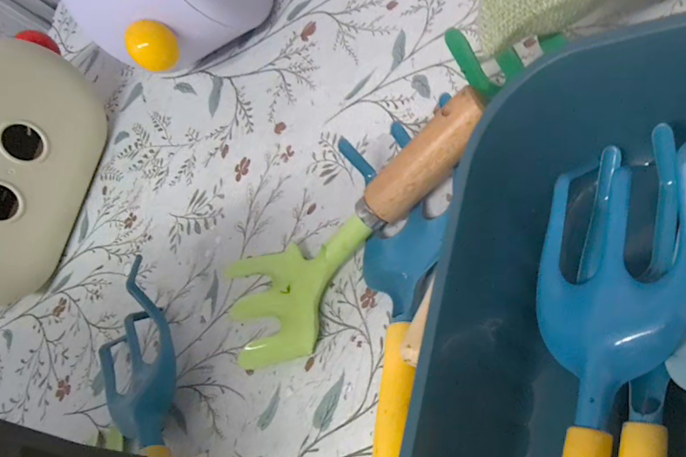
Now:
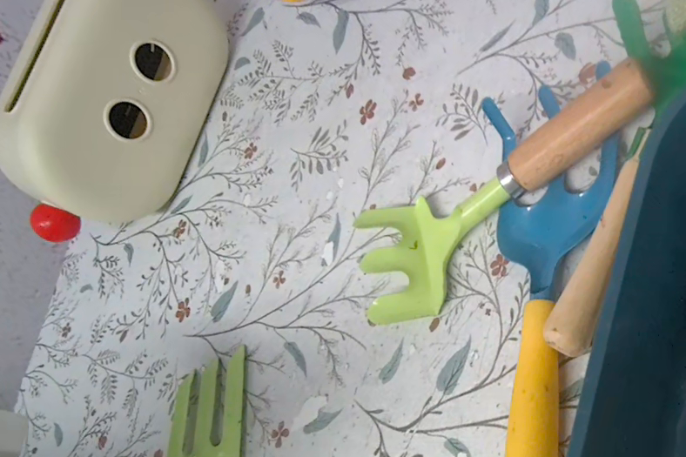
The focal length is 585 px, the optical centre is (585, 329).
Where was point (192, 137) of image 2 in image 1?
[71, 214]
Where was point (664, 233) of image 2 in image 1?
[491, 238]
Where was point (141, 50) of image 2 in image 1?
[9, 132]
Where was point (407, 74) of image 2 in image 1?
[279, 129]
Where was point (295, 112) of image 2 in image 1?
[173, 178]
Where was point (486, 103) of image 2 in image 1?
[343, 144]
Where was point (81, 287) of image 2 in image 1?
out of view
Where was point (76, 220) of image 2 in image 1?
out of view
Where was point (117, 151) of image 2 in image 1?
out of view
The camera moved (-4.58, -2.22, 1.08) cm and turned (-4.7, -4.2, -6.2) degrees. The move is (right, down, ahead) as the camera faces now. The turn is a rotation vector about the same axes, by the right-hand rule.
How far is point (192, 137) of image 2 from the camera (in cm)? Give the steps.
Match in image 1: (71, 214)
Lens distortion: small, but non-square pixels can throw off triangulation
Depth by eye ≈ 49.7 cm
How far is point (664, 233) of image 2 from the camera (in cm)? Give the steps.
Match in image 1: (491, 238)
Lens distortion: small
Corrected for the turn = (491, 238) rotated by (4.7, 4.2, 6.2) degrees = (546, 182)
Parallax in x = 546 - 664 = -118 px
Pixels from centre = 546 - 585 = -39 px
Depth = (focal length × move right - pixels from centre × move ahead) / parallax = (585 × (-4.58) - (-39) × 1.08) / (-118) = (-2679.3 - (-42.12)) / (-118) = -2637.18 / (-118) = 22.3 cm
